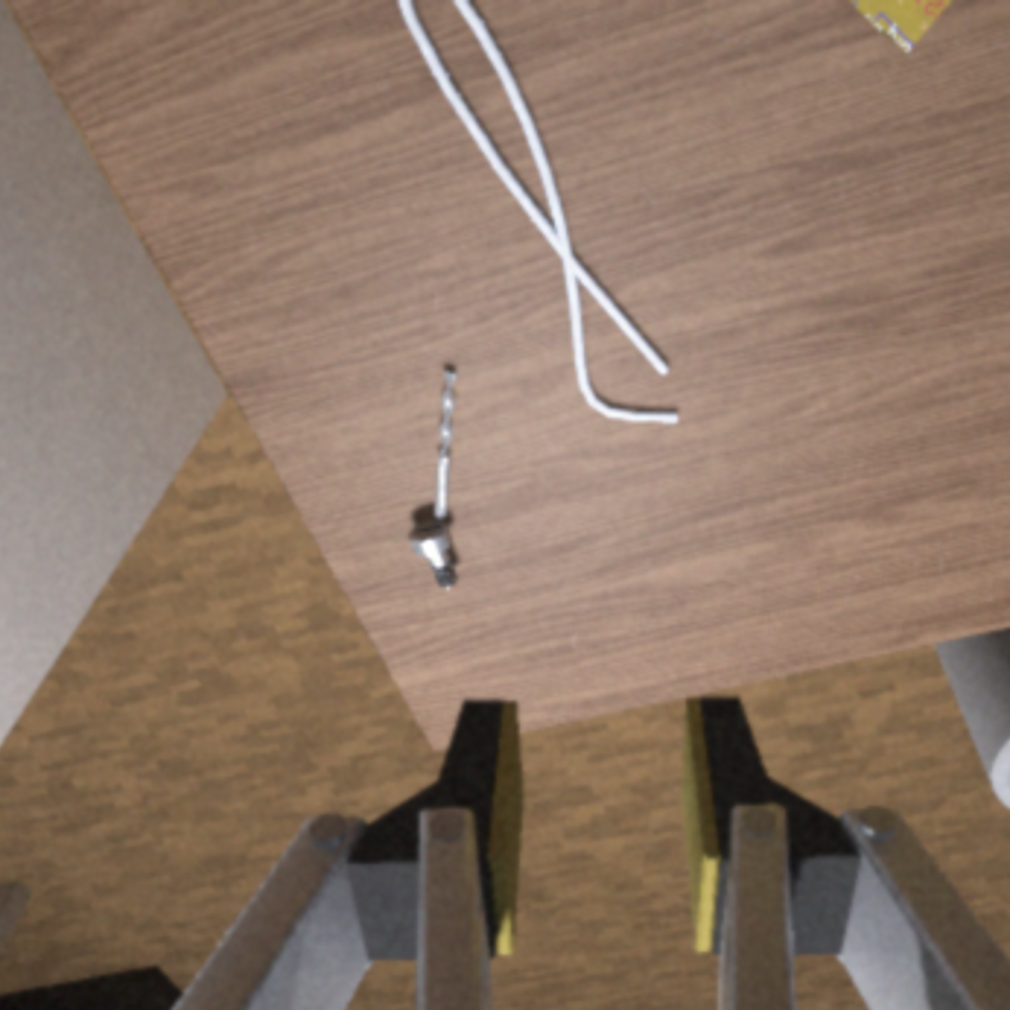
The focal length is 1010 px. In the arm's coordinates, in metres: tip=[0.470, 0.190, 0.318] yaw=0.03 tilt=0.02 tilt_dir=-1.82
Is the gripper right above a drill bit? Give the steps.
Drill bit: pixel (445, 448)
Spot straight below the gripper: (598, 199)
Offset right in the image ~ -0.069 m
Offset up in the image ~ -0.105 m
Image right, in the arm's axes = (cos(yaw), sin(yaw)) = (cos(0.03), sin(0.03)) = (1.000, 0.030)
Image up, in the arm's axes = (-sin(yaw), cos(yaw)) = (-0.030, 1.000)
Move = offset right * image right + offset up * image up = -0.069 * (1.000, 0.030) + (-0.105) * (-0.030, 1.000) = (-0.066, -0.107) m
Goal = tip + move = (0.470, 0.190) + (-0.066, -0.107) = (0.404, 0.083) m
Distance to move = sqrt((-0.066)**2 + (-0.107)**2) = 0.126 m
Lined up (within 0.02 m)? 0.126 >= 0.02, so no
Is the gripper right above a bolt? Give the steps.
Bolt: pixel (436, 547)
Spot straight below the gripper: (598, 199)
Offset right in the image ~ -0.077 m
Offset up in the image ~ -0.150 m
Image right, in the arm's axes = (cos(yaw), sin(yaw)) = (cos(0.03), sin(0.03)) = (1.000, 0.030)
Image up, in the arm's axes = (-sin(yaw), cos(yaw)) = (-0.030, 1.000)
Move = offset right * image right + offset up * image up = -0.077 * (1.000, 0.030) + (-0.150) * (-0.030, 1.000) = (-0.072, -0.152) m
Goal = tip + move = (0.470, 0.190) + (-0.072, -0.152) = (0.398, 0.038) m
Distance to move = sqrt((-0.072)**2 + (-0.152)**2) = 0.168 m
Lined up (within 0.02 m)? 0.168 >= 0.02, so no
